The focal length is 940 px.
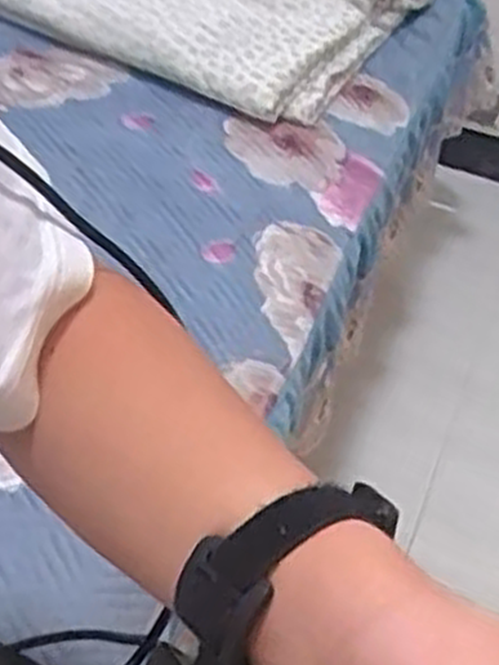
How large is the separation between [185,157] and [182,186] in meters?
0.042

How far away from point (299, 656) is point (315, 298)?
2.190ft

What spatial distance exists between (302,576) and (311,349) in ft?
2.159

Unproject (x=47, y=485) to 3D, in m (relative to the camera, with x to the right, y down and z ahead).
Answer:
(-0.082, 0.062, 0.376)

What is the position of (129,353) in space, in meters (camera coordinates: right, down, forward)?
(-0.047, 0.008, 0.368)

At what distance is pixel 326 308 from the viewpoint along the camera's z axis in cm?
93.9

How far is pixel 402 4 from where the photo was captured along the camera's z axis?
48.33 inches

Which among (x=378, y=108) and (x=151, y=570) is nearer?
(x=151, y=570)

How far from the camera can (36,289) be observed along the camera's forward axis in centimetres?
35.4

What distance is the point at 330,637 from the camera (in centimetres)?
26.0

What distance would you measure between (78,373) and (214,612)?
0.385 ft

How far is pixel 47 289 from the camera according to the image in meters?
0.356

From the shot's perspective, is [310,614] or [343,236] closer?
[310,614]

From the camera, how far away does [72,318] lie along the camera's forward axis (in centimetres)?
38.1

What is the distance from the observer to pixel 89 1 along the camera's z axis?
110.5 centimetres

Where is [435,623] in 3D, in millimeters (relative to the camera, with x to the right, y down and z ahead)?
(49, 77, 246)

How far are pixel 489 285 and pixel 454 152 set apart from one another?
0.296 metres

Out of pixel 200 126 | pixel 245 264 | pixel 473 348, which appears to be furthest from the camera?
pixel 473 348

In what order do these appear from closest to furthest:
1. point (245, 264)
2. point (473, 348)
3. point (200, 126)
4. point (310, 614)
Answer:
1. point (310, 614)
2. point (245, 264)
3. point (200, 126)
4. point (473, 348)

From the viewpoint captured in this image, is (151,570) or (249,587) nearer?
(249,587)

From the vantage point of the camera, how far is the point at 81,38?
1.095 metres

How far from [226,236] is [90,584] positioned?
40.2cm

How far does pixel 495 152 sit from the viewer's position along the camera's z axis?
5.979 feet
